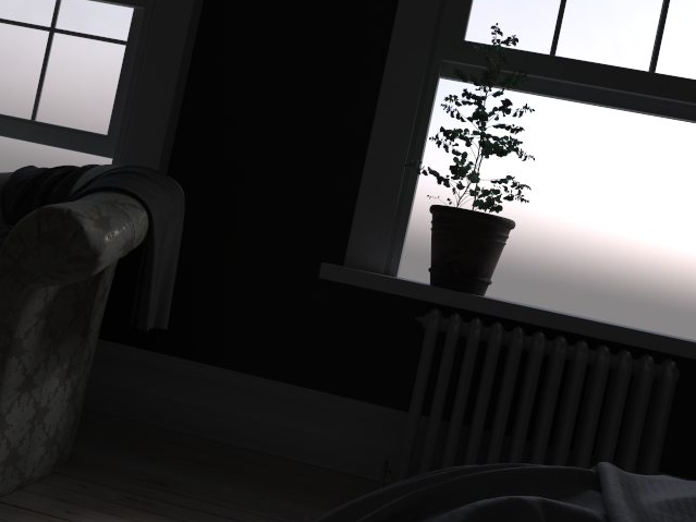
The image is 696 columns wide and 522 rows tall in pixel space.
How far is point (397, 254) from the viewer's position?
4295mm

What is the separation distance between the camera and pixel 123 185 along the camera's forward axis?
3.23 meters

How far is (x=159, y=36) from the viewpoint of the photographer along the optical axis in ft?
14.5

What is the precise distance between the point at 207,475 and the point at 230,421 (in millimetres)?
637

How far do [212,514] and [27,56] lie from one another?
251 centimetres

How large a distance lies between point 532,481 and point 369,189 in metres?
2.71

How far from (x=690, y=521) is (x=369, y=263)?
2.87 metres

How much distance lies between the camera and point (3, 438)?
2.95 m

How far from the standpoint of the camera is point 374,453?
14.4ft

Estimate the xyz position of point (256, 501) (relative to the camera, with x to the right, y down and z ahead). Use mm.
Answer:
(-342, 897, 3621)

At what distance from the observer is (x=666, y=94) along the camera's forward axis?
416cm

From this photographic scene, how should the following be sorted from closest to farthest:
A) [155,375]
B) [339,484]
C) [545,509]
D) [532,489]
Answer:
[545,509]
[532,489]
[339,484]
[155,375]

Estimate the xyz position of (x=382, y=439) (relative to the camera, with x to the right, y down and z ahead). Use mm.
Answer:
(155, 803, 4381)

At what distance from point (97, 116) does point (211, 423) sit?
155cm

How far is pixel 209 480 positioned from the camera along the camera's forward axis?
3.77 meters

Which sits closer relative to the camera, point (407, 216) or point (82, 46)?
point (407, 216)

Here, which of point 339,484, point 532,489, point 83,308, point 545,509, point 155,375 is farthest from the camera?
point 155,375

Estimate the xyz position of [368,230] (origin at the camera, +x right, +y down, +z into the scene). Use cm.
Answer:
(9, -14, 428)

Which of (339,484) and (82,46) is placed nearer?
(339,484)

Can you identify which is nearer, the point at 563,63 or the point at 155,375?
the point at 563,63

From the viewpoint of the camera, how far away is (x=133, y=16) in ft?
14.8

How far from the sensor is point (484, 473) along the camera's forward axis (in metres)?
1.68

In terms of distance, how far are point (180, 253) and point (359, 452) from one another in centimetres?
124
